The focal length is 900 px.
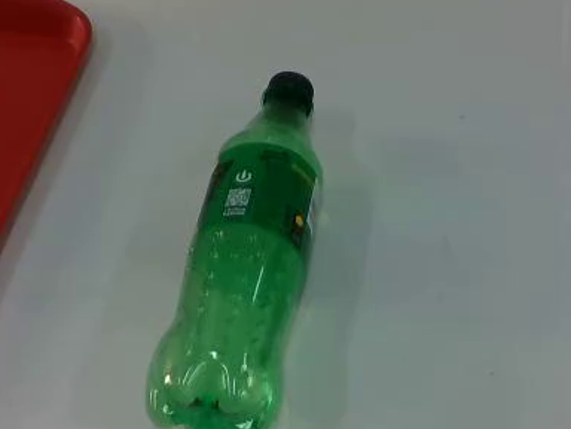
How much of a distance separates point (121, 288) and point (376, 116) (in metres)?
0.207

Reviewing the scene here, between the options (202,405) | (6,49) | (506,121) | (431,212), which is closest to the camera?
(202,405)

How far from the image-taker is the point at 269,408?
1.375 ft

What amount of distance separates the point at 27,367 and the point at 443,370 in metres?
0.214

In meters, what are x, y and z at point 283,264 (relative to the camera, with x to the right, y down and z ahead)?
(-0.001, 0.025, 0.449)

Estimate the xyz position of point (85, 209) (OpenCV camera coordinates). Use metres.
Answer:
(-0.120, -0.003, 0.545)

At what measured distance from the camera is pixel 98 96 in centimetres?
61.7

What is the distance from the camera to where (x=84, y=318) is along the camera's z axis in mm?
488

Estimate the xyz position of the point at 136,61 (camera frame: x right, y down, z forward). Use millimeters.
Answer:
(-104, -106, 643)

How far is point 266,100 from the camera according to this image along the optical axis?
552 mm

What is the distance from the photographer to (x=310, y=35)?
662 mm

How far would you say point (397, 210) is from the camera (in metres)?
0.538

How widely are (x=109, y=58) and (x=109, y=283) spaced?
0.206 meters

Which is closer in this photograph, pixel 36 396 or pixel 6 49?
pixel 36 396

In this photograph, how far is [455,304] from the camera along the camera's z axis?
488mm

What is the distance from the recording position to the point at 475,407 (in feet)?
1.455

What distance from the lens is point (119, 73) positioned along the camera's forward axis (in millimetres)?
634

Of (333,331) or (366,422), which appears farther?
(333,331)

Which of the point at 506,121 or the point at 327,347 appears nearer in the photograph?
the point at 327,347

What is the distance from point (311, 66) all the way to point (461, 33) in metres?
0.113

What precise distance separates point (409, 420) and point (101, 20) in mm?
393

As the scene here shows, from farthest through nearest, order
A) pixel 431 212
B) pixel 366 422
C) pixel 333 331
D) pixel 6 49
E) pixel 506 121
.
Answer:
pixel 6 49 → pixel 506 121 → pixel 431 212 → pixel 333 331 → pixel 366 422

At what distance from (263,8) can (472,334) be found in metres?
0.322
